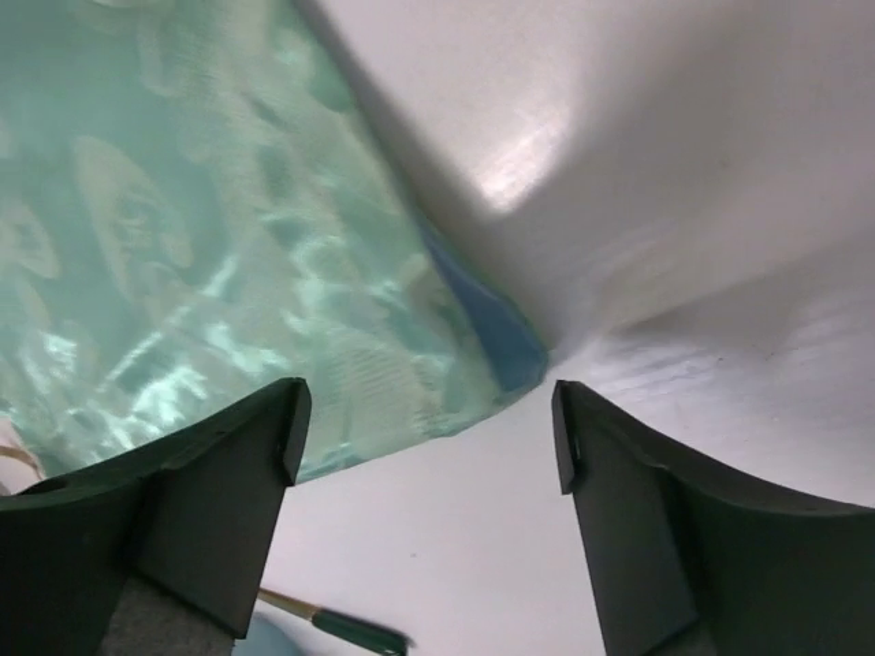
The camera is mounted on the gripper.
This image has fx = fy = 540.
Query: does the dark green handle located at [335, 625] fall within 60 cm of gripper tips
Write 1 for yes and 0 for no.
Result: 1
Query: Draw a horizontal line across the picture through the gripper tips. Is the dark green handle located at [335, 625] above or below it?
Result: below
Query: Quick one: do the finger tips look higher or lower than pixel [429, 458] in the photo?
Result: higher
